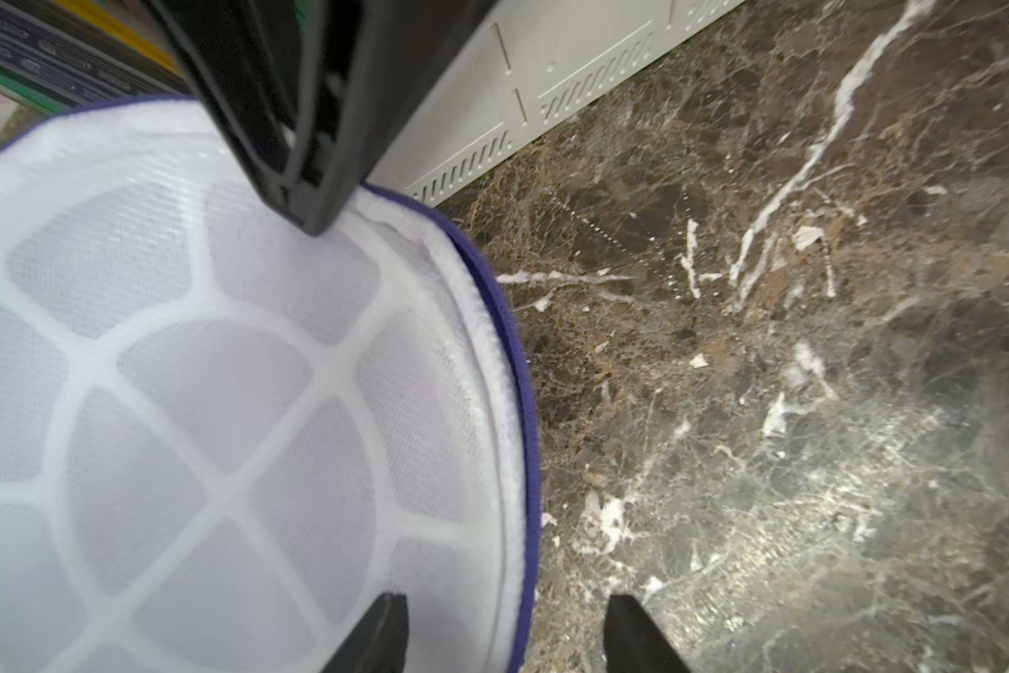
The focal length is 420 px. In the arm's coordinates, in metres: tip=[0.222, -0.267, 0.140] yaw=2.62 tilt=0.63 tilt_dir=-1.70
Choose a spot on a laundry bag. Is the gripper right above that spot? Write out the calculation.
Laundry bag: at (126, 593)
Where the gripper would land: (504, 616)
Error right in the image ≈ -0.107 m
Error up in the image ≈ -0.004 m
Image right, in the arm's axes = (cos(yaw), sin(yaw)) = (cos(2.62), sin(2.62)) = (-0.867, 0.498)
Image up, in the arm's axes = (-sin(yaw), cos(yaw)) = (-0.498, -0.867)
Move = error right × image right + error up × image up = -0.107 × (-0.867, 0.498) + (-0.004) × (-0.498, -0.867) = (0.095, -0.050) m
New position = tip + move = (0.222, -0.267) + (0.095, -0.050) = (0.317, -0.317) m
Length of the move = √(0.095² + (-0.050)²) = 0.107 m
Lined up (within 0.02 m)? 0.107 ≥ 0.02, so no
